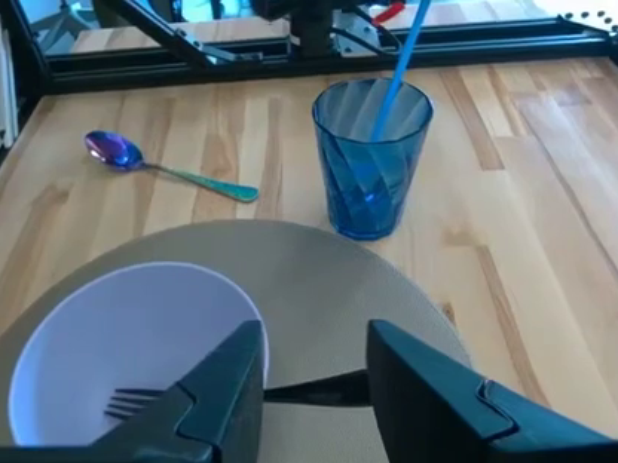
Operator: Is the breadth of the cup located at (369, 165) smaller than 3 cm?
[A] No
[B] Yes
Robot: [A] No
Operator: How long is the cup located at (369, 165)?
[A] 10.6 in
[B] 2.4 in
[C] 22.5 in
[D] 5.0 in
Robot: [D] 5.0 in
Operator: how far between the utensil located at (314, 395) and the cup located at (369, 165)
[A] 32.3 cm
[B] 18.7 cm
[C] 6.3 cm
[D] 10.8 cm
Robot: [B] 18.7 cm
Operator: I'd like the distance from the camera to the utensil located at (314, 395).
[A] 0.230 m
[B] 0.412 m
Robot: [A] 0.230 m
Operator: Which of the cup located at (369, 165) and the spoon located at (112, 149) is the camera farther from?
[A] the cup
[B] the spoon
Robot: [B] the spoon
